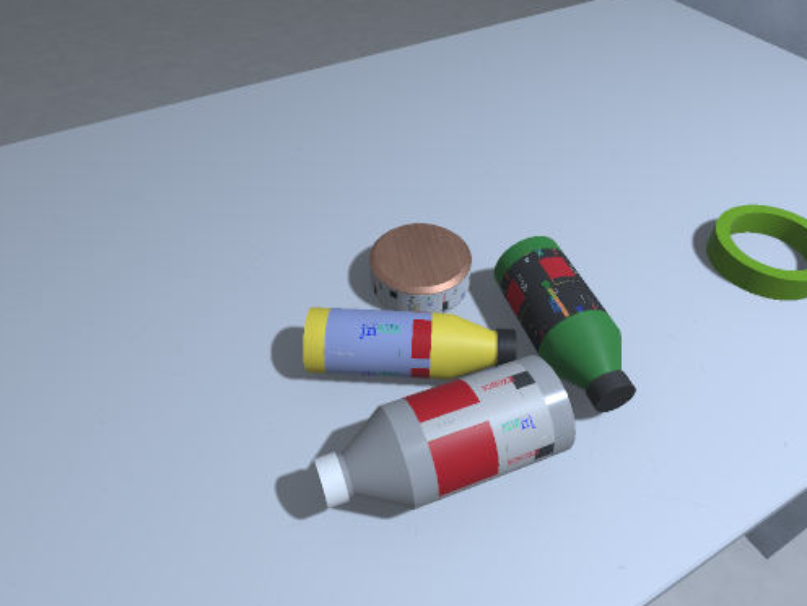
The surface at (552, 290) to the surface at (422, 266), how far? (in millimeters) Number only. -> 107
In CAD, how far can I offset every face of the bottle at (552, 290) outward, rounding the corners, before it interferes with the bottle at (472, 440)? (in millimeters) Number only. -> 20
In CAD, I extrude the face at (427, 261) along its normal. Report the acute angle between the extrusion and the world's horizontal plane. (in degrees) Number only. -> 90
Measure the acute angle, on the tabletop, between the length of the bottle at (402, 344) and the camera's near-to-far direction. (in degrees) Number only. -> 86
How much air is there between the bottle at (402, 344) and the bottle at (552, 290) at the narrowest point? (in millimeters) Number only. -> 11
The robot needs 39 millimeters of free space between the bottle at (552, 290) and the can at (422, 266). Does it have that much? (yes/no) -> no
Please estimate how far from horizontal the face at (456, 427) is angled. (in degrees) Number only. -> 19
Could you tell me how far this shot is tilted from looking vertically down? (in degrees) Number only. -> 42
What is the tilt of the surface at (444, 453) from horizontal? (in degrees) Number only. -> 40
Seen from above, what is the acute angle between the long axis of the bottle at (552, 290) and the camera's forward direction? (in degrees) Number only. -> 17
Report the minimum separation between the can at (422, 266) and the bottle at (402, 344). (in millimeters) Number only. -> 20
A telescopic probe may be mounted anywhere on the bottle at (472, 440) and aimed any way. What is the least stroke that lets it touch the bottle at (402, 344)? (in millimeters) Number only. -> 7
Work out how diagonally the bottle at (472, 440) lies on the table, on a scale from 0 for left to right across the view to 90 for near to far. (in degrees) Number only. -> 21
